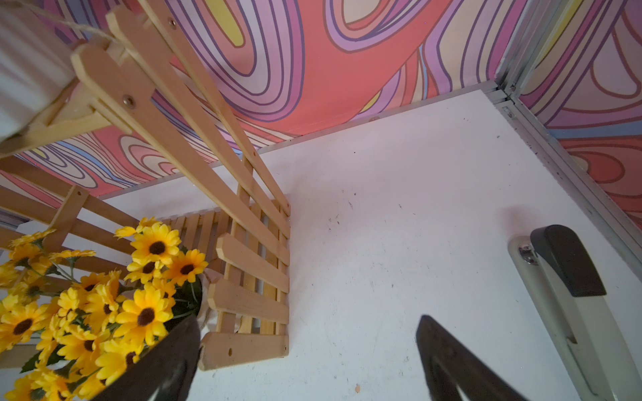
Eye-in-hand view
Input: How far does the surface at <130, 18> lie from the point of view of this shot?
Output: 5.2 inches.
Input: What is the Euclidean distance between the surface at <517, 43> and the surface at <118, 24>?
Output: 21.8 inches.
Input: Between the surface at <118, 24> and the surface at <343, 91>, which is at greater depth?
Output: The surface at <343, 91>.
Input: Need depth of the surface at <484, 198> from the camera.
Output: 12.7 inches.
